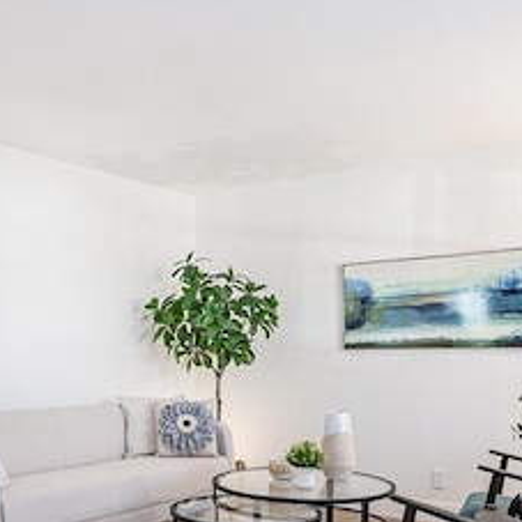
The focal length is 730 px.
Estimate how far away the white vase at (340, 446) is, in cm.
392.5
